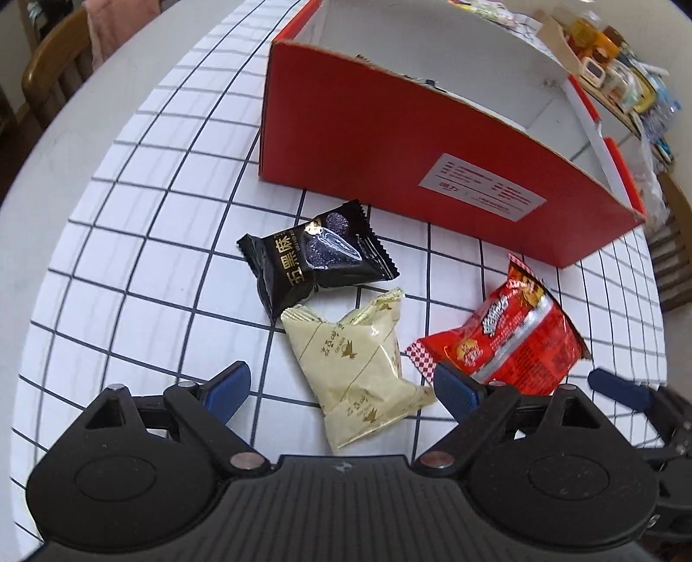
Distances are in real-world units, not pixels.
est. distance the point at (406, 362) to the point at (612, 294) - 28.5 centimeters
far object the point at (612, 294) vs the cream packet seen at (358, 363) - The point at (612, 294)
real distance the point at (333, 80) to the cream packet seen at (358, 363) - 13.4 centimeters
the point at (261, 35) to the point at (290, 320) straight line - 34.5 centimeters
